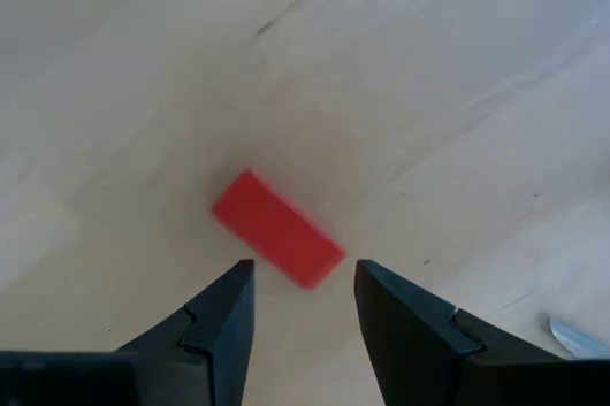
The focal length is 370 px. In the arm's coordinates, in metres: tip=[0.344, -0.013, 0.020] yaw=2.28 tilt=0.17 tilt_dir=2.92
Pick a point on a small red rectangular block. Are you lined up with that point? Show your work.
Small red rectangular block: pixel (276, 230)
Where the gripper would land: (282, 251)
Offset right in the image ≈ -0.002 m
Offset up in the image ≈ 0.007 m
Image right, in the arm's axes = (cos(yaw), sin(yaw)) = (cos(2.28), sin(2.28)) = (-0.651, 0.759)
Image up, in the arm's axes = (-sin(yaw), cos(yaw)) = (-0.759, -0.651)
Move = offset right * image right + offset up * image up = -0.002 * (-0.651, 0.759) + 0.007 * (-0.759, -0.651) = (-0.004, -0.006) m
Goal = tip + move = (0.344, -0.013) + (-0.004, -0.006) = (0.340, -0.019) m
Distance to move = sqrt((-0.004)^2 + (-0.006)^2) = 0.007 m
Lined up (within 0.02 m)? 0.007 < 0.02, so yes
